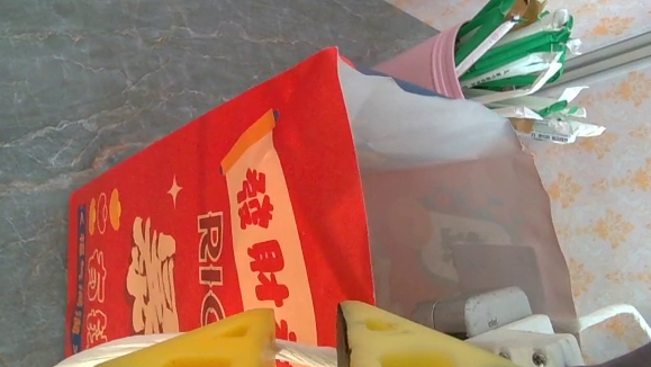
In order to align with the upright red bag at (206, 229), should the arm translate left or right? left
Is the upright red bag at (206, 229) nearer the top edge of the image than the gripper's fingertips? yes
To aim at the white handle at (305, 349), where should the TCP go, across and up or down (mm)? 0 mm left, then 9 mm down
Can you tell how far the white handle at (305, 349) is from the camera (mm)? roughly 99 mm
